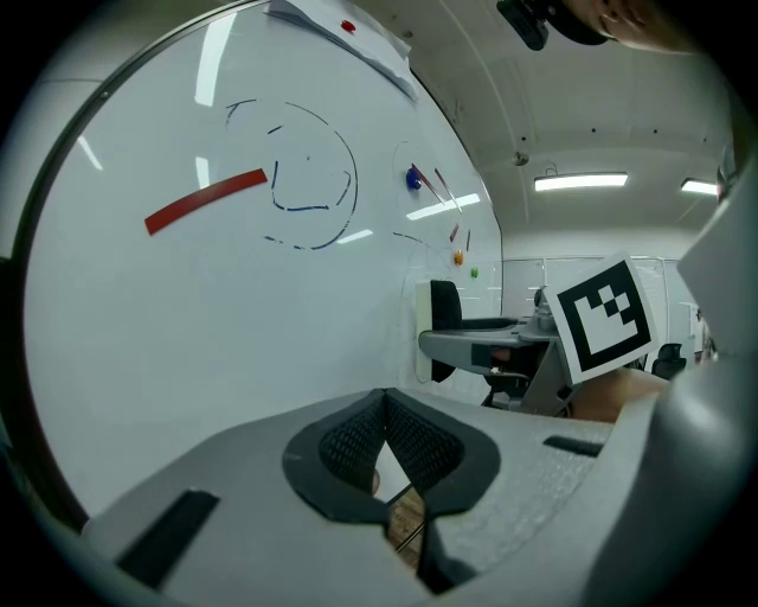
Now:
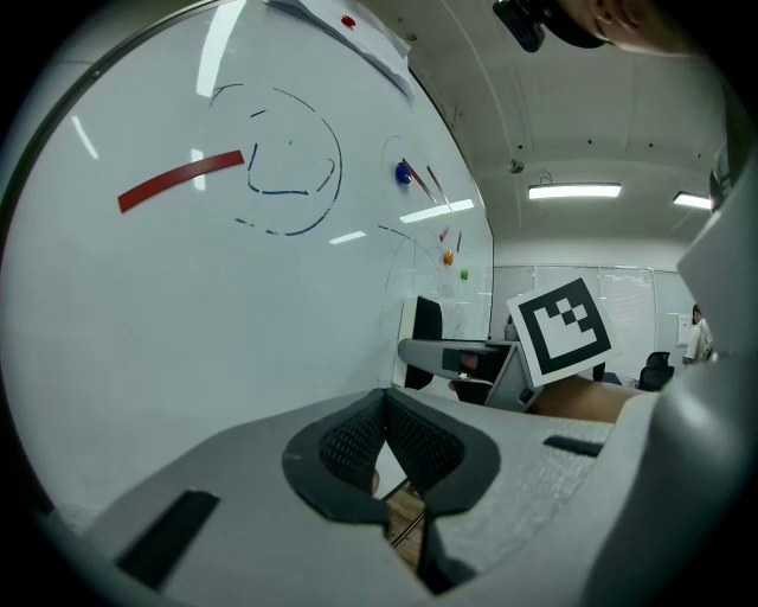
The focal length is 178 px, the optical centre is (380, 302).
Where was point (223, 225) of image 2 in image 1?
[253, 244]
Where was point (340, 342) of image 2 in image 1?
[363, 344]
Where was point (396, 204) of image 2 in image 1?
[408, 210]
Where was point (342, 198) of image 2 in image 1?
[360, 209]
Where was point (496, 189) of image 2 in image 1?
[502, 182]
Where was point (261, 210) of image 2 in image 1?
[286, 226]
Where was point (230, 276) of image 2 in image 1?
[264, 291]
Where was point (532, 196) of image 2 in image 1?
[538, 188]
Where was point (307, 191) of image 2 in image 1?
[327, 205]
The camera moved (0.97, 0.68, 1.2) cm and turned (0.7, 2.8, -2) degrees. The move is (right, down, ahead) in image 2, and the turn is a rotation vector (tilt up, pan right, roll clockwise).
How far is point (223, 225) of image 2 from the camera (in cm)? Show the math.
In image 1: (253, 244)
Lens distortion: too large to triangulate
Depth ≈ 8.0 cm
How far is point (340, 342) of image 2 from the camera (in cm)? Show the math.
In image 1: (363, 344)
Lens distortion: small
Corrected for the turn = (363, 344) rotated by (-0.7, -2.8, 2) degrees = (353, 346)
Parallax in x = 353 - 340 = 13 px
Pixels from centre = 353 - 380 = -27 px
Depth = (focal length × move right - pixels from centre × move ahead) / parallax = (178 × 0.97 - (-27) × 1.2) / 13 = (172.66 - (-32.4)) / 13 = 205.06 / 13 = 15.8 cm
